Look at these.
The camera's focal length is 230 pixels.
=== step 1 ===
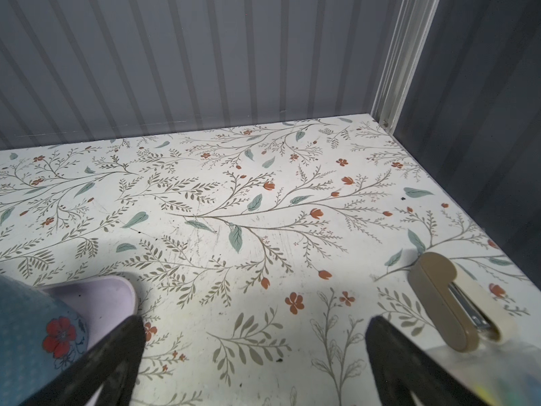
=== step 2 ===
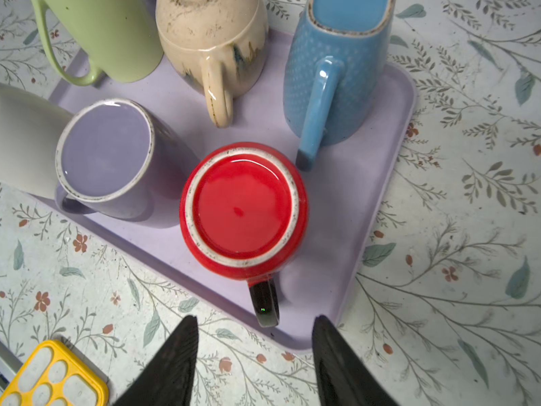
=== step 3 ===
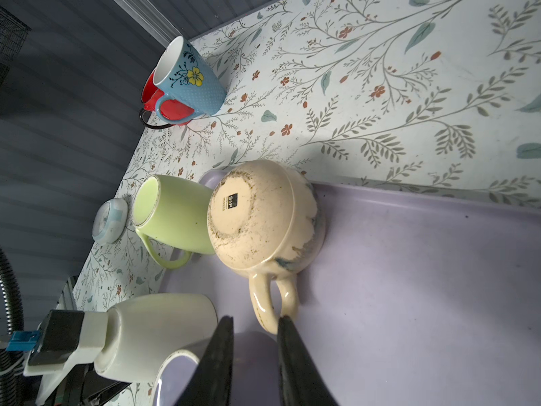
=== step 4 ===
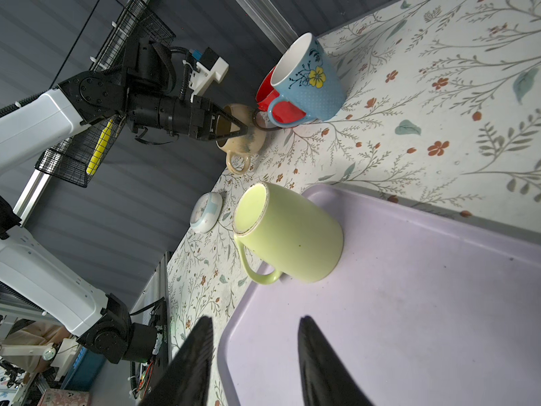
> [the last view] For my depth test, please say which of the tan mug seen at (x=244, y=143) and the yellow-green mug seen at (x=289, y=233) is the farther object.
the tan mug
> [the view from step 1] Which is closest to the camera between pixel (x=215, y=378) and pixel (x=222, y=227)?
pixel (x=215, y=378)
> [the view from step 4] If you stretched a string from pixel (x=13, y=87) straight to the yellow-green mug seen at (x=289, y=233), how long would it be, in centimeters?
70.2 centimeters
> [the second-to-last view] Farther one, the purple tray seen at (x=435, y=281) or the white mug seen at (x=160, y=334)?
the white mug
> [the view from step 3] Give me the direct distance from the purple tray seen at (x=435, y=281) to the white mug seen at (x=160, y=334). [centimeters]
24.4 centimeters
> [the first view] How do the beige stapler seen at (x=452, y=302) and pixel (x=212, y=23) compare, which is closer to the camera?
the beige stapler seen at (x=452, y=302)
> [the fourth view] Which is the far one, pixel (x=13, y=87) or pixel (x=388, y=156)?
pixel (x=13, y=87)
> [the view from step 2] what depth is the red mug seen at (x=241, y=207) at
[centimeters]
14.0 centimeters
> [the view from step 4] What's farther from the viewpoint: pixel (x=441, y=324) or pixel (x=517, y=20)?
pixel (x=517, y=20)
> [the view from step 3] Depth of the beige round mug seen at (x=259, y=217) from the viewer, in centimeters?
16.3 centimeters
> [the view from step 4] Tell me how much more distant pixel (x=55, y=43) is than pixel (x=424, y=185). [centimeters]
25.1 centimeters
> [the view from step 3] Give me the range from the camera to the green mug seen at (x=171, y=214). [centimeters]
23.6 centimeters
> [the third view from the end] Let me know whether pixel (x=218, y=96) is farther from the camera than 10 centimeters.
yes
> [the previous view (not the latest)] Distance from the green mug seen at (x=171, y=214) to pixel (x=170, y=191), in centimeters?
2.3 centimeters
